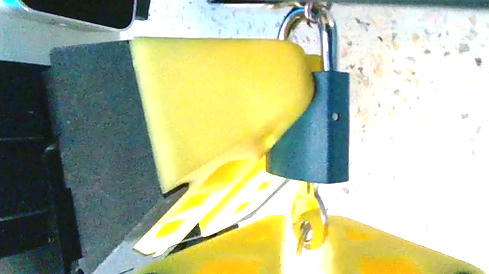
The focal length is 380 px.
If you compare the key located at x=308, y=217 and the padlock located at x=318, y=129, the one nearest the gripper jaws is the key.
